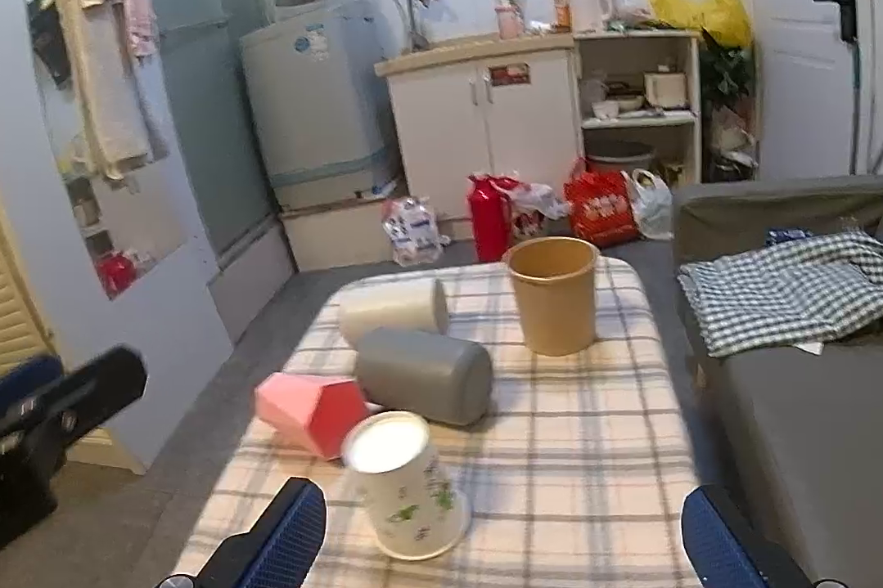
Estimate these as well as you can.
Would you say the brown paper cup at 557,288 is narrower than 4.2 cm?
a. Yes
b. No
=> b
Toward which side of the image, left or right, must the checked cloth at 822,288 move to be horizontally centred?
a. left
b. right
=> a
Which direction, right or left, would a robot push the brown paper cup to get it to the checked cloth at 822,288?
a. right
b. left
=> a
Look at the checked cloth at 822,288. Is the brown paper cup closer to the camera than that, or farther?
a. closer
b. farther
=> a
